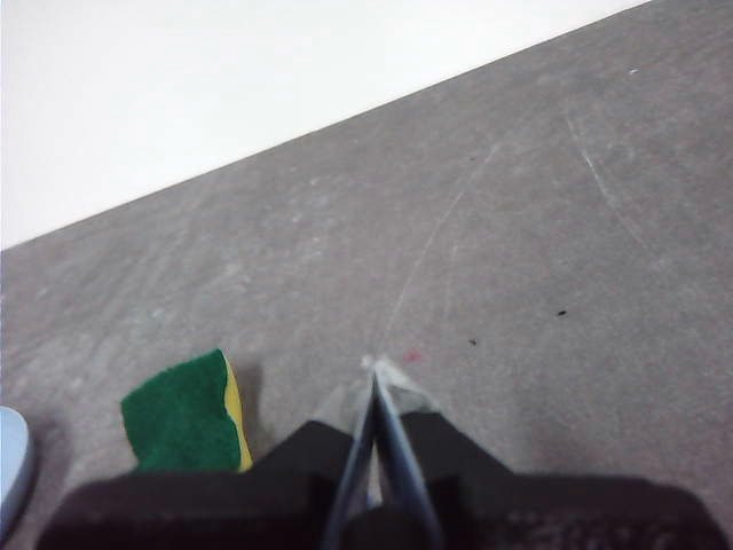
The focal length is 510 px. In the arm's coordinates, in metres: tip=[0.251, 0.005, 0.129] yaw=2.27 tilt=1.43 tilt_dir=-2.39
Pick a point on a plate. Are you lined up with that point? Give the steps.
Plate: pixel (10, 463)
Going straight down, the gripper lands: below the image
Offset right in the image ~ -0.287 m
Offset up in the image ~ 0.128 m
Image right, in the arm's axes = (cos(yaw), sin(yaw)) = (cos(2.27), sin(2.27)) = (-0.644, 0.765)
Image up, in the arm's axes = (-sin(yaw), cos(yaw)) = (-0.765, -0.644)
Move = offset right * image right + offset up * image up = -0.287 * (-0.644, 0.765) + 0.128 * (-0.765, -0.644) = (0.087, -0.302) m
Goal = tip + move = (0.251, 0.005) + (0.087, -0.302) = (0.338, -0.297) m
Distance to move = sqrt(0.087**2 + (-0.302)**2) = 0.314 m
Lined up (within 0.02 m)? 0.314 >= 0.02, so no
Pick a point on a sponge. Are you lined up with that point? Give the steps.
Sponge: pixel (184, 415)
Going straight down, the gripper lands: below the image
Offset right in the image ~ -0.138 m
Offset up in the image ~ 0.107 m
Image right, in the arm's axes = (cos(yaw), sin(yaw)) = (cos(2.27), sin(2.27)) = (-0.644, 0.765)
Image up, in the arm's axes = (-sin(yaw), cos(yaw)) = (-0.765, -0.644)
Move = offset right * image right + offset up * image up = -0.138 * (-0.644, 0.765) + 0.107 * (-0.765, -0.644) = (0.007, -0.174) m
Goal = tip + move = (0.251, 0.005) + (0.007, -0.174) = (0.258, -0.169) m
Distance to move = sqrt(0.007**2 + (-0.174)**2) = 0.174 m
Lined up (within 0.02 m)? 0.174 >= 0.02, so no
